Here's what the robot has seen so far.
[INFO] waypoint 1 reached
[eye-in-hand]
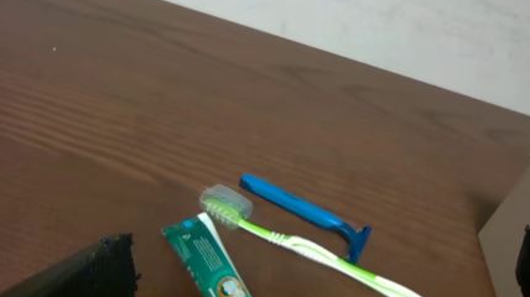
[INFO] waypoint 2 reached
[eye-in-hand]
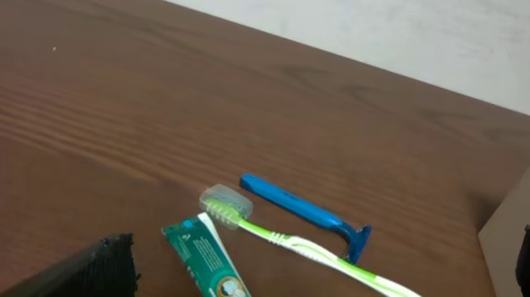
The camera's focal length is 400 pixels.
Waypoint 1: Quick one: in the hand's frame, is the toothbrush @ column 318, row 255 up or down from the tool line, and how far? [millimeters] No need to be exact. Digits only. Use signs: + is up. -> -151
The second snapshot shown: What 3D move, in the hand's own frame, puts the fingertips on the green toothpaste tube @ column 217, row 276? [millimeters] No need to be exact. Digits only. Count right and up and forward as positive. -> -61, -128, +105
